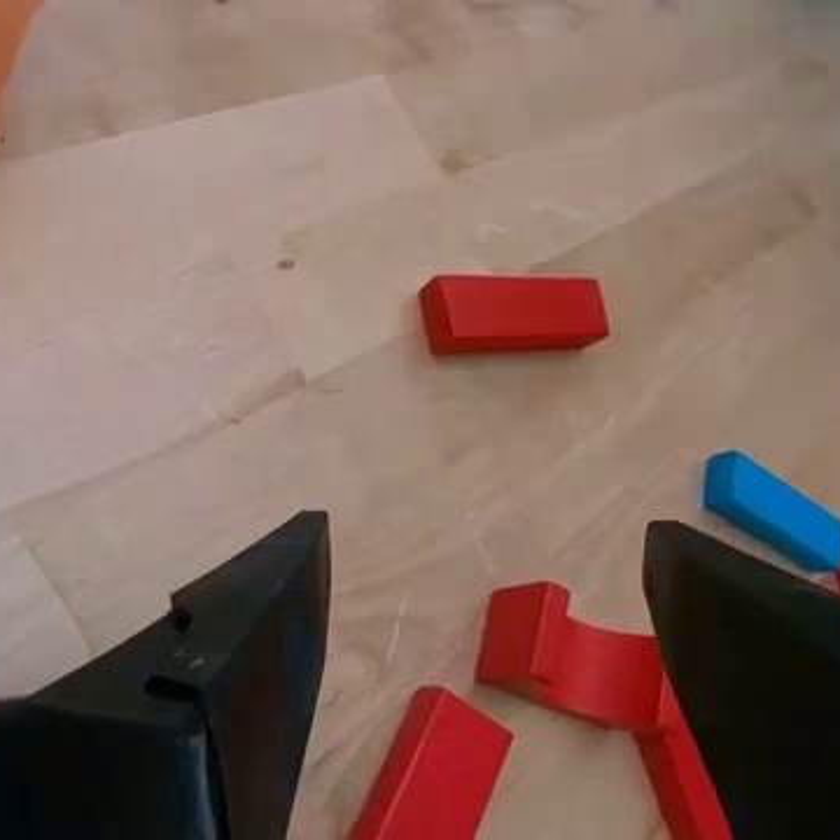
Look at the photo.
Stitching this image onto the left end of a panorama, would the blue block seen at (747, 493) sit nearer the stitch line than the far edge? yes
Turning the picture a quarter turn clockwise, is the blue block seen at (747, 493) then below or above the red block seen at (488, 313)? below
